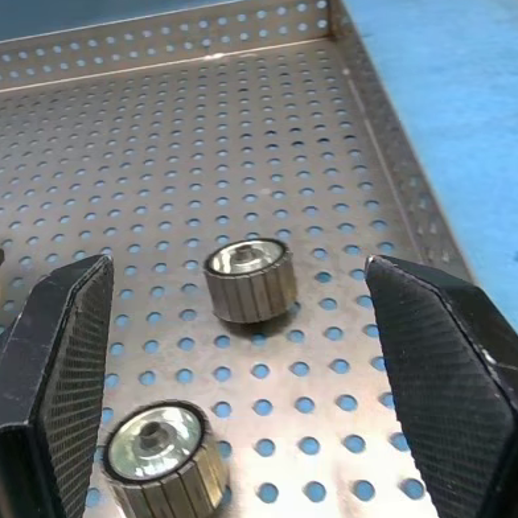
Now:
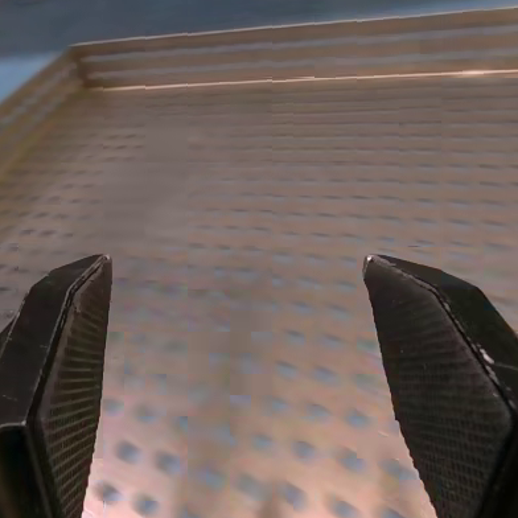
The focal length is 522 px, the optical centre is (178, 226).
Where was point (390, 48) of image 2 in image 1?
[156, 41]
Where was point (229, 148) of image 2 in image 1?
[28, 143]
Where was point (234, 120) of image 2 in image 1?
[32, 119]
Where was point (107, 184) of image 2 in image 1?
out of view
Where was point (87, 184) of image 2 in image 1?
out of view
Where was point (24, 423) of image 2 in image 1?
on the gripper
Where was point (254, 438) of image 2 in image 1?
hidden
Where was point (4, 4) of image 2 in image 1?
out of view
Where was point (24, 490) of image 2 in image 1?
on the gripper
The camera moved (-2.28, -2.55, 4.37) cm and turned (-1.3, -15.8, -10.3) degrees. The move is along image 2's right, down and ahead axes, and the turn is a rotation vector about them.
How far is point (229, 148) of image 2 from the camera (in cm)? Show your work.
Same point in image 1: (28, 143)
Lens distortion: small
With the camera's turn undone = (28, 143) rotated by (1.3, 15.8, 10.3) degrees = (192, 122)
Disparity in x = 192 - 229 = -37 px
Pixels from centre = 192 - 178 = 14 px
Depth = (focal length * move right - pixels from centre * move ahead) / disparity = (522 * (-2.28) - 14 * 4.37) / (-37) = (-1190.16 - 61.18) / (-37) = -1251.34 / (-37) = 33.8 cm
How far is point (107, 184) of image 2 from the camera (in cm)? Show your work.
Same point in image 1: out of view, so can't triangulate
Depth by eye ≈ 33.7 cm
